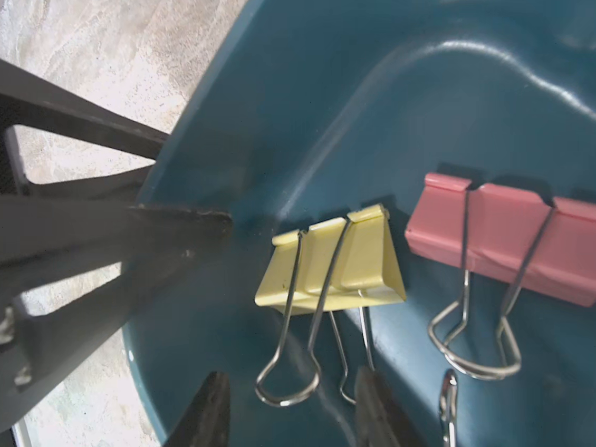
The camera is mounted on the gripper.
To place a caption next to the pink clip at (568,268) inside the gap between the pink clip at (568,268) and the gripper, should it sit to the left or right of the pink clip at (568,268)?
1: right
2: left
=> 2
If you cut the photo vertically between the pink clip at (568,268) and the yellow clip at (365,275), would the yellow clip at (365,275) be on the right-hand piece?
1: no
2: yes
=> 1
